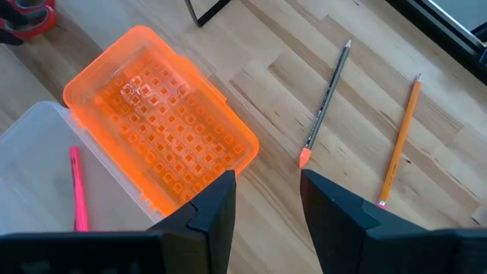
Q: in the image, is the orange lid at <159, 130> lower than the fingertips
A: No.
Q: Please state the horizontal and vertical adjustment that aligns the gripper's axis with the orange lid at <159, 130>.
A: 12.1cm to the left and 4.3cm down.
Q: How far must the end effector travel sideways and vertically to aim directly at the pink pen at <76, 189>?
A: 21.7cm to the left and 10.6cm down.
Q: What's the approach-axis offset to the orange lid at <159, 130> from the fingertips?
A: 19.4cm.
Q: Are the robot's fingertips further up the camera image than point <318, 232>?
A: Yes.
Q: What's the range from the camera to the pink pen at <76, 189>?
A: 29.4cm.
